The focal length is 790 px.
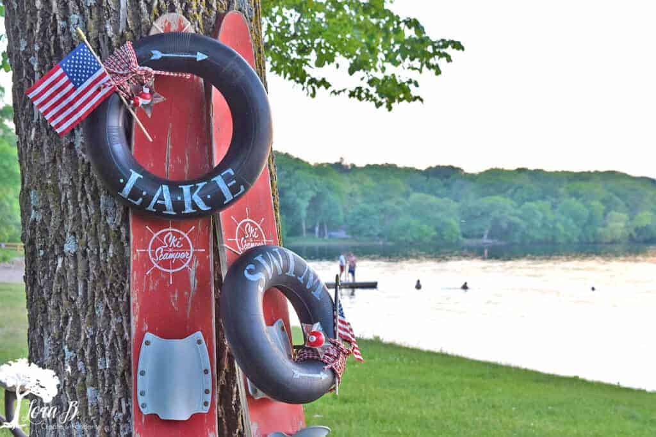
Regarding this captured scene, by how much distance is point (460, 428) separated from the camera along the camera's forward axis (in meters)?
5.89

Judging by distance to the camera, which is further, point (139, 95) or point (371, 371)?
point (371, 371)

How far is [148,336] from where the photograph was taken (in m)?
2.92

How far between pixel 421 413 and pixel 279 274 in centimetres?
367

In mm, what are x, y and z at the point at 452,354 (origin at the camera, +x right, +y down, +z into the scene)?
(2039, 2233, 12930)

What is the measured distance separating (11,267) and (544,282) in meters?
29.9

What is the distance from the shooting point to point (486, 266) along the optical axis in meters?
57.0

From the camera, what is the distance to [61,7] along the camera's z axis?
9.66ft

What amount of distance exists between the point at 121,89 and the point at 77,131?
10.1 inches

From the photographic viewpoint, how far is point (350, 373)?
327 inches

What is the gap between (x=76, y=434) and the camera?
9.80ft

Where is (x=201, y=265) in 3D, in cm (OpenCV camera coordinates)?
(-48, 18, 301)

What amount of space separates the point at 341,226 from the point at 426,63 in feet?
229

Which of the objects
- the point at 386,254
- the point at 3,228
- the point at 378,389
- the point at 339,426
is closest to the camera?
the point at 339,426

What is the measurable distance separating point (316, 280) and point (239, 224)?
39cm

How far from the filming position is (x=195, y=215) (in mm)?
2916

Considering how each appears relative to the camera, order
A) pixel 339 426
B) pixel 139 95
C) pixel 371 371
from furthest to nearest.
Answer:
pixel 371 371 > pixel 339 426 > pixel 139 95

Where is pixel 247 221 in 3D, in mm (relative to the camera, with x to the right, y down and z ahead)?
(-325, 10, 3195)

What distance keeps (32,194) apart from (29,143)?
0.20 metres

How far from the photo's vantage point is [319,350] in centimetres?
311

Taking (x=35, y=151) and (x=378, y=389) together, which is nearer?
(x=35, y=151)

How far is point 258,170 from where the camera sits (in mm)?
2967

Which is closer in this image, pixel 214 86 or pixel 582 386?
pixel 214 86
